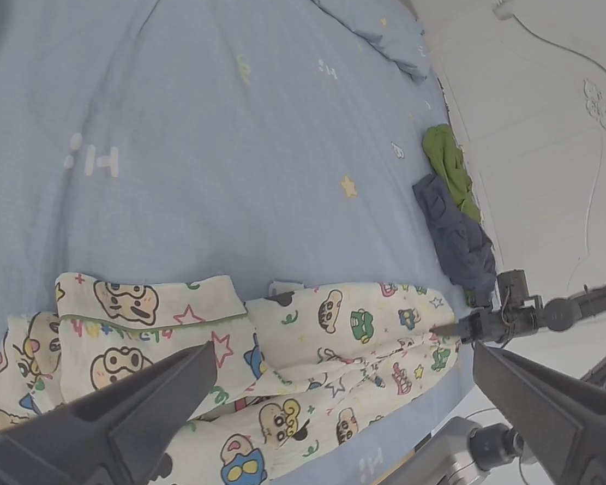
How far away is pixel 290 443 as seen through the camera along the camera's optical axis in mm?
240

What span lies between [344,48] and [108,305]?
2.074 feet

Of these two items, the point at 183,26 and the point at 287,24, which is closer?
the point at 183,26

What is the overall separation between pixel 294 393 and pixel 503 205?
96.3 cm

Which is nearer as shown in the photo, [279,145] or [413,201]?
[279,145]

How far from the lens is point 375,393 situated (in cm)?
32.2

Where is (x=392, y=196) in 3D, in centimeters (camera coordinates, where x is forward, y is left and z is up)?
(50.4, -16.6, 8.6)

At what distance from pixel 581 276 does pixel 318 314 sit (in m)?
0.887

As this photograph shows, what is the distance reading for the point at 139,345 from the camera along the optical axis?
0.186m

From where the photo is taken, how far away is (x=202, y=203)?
26.8 centimetres

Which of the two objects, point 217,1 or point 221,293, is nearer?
point 221,293

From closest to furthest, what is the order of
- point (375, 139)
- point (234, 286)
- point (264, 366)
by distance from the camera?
point (264, 366), point (234, 286), point (375, 139)

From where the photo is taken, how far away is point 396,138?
0.588m

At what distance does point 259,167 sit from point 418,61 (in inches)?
29.57

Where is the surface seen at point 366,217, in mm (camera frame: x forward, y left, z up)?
(436, -99, 39)

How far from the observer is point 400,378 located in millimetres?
362

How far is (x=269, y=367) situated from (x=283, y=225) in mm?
157

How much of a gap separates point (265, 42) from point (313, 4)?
0.264m

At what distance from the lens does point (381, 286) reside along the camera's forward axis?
404 mm

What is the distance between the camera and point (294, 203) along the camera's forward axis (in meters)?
0.347

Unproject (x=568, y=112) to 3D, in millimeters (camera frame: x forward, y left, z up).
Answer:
(639, -893, 428)

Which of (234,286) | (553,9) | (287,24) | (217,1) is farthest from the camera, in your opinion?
(553,9)

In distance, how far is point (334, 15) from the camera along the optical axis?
541mm
